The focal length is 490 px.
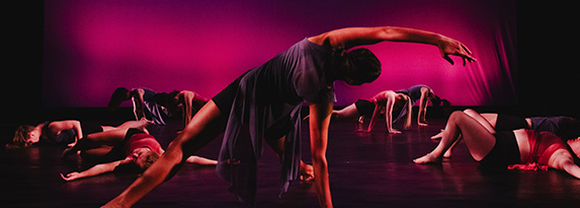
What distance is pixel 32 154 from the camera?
3811mm

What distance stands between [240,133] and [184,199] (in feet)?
1.76

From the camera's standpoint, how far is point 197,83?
843 cm

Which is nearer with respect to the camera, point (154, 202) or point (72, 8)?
point (154, 202)

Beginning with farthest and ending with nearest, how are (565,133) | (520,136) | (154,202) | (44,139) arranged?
(44,139)
(565,133)
(520,136)
(154,202)

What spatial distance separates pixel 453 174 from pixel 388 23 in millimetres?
5894

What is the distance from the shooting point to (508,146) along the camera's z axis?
3034 mm

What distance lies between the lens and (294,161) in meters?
2.22

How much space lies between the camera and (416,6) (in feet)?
28.6

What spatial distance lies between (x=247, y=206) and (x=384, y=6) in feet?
23.1

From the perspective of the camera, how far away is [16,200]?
2295 millimetres

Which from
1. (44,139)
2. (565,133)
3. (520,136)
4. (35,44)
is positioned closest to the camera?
(520,136)

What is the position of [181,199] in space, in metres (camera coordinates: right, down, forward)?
(-0.52, 0.45, 2.31)

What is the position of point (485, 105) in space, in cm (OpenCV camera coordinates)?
(355, 2, 882)

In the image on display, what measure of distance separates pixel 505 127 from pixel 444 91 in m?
5.44

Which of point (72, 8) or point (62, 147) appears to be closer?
point (62, 147)

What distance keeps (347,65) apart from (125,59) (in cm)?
732

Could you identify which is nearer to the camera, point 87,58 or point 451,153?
point 451,153

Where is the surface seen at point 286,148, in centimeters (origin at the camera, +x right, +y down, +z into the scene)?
(-1, 20, 221)

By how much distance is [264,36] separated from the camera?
27.8 ft

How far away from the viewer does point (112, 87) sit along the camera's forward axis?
8330 mm

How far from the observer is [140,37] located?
842 cm

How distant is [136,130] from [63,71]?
5.75 meters
